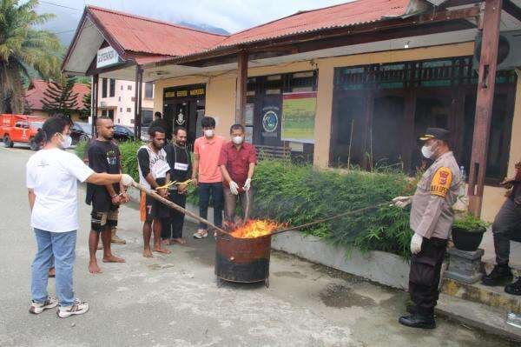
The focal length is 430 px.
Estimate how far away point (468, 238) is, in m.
4.461
